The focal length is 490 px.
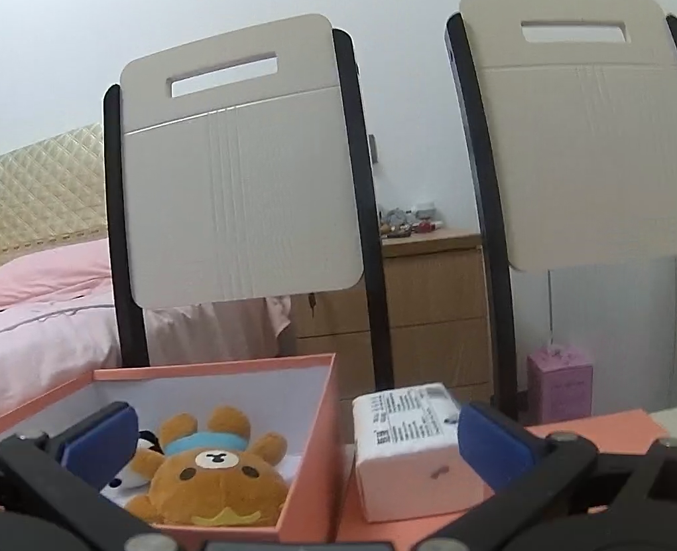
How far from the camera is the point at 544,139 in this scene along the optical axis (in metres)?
0.501

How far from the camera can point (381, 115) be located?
53.43 inches

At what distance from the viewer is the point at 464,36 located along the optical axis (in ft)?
1.664

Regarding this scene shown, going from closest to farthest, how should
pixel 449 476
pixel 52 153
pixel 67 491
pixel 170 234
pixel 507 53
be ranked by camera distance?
pixel 67 491 → pixel 449 476 → pixel 507 53 → pixel 170 234 → pixel 52 153

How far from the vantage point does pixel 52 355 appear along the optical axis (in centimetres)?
49.6

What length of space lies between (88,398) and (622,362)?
0.969 metres

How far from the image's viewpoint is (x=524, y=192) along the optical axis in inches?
19.82

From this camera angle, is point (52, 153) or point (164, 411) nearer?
point (164, 411)

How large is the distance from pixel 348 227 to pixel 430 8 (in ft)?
3.624

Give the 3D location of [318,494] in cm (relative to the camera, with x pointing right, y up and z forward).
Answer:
(-1.1, -13.6, 28.7)

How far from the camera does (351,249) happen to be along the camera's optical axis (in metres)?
0.541

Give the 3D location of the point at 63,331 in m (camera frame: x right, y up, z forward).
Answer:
(-0.348, -0.070, 0.558)

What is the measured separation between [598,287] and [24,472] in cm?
116.8

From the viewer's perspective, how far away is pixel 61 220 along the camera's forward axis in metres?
1.354

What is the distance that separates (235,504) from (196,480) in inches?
1.40

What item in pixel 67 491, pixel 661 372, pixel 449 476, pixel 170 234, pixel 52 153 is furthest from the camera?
pixel 52 153

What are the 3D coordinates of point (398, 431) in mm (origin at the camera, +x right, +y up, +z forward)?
(44, -111, 343)

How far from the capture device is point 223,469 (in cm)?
34.1

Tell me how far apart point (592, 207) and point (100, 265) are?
93.9cm

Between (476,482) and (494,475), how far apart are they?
243 millimetres

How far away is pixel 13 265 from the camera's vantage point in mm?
1040

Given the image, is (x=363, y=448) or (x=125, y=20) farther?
(x=125, y=20)

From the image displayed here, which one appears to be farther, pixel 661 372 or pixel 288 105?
pixel 661 372
